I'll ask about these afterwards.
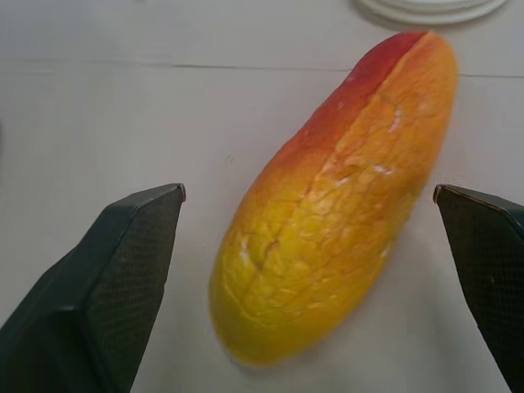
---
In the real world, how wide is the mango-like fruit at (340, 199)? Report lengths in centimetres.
4.0 cm.
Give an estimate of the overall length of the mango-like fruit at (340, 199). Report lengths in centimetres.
11.6 cm.
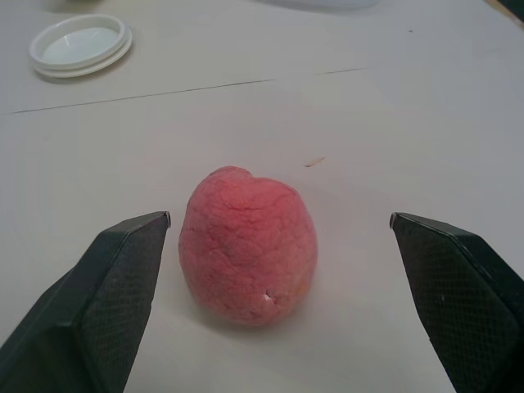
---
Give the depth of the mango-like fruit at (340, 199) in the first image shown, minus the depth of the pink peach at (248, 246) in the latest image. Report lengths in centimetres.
-2.8 cm.
